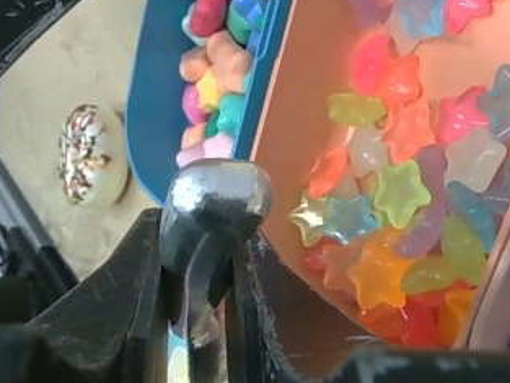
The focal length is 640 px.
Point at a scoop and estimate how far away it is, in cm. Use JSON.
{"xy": [217, 209], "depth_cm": 9.2}
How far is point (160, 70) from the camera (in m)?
0.323
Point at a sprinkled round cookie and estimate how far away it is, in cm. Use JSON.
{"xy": [87, 154], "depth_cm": 40.4}
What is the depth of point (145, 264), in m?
0.107
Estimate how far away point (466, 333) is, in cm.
15.6
